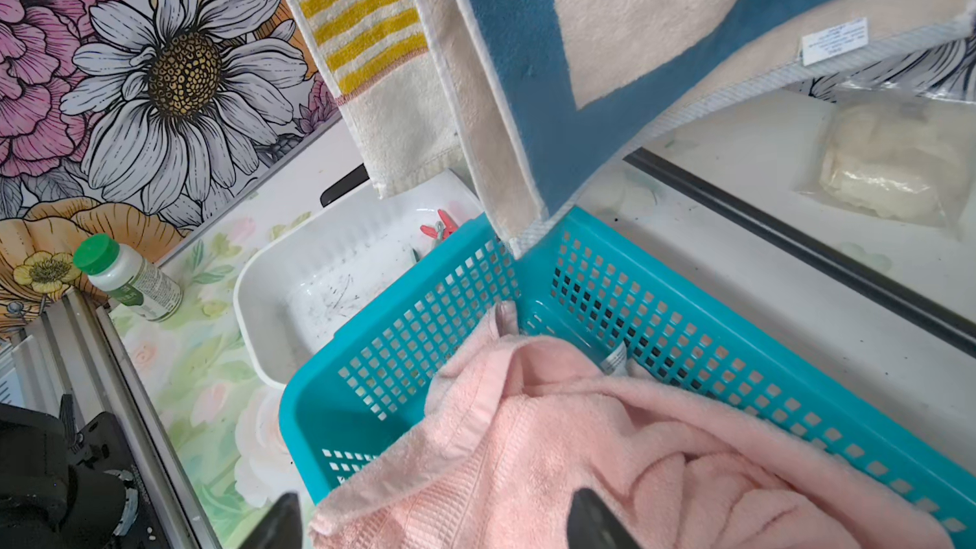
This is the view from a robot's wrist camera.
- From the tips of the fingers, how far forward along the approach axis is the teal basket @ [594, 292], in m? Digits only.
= 0.242
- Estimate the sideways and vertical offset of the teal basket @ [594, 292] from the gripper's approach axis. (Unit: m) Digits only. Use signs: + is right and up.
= [+0.127, -0.091]
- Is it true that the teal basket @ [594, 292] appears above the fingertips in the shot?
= yes
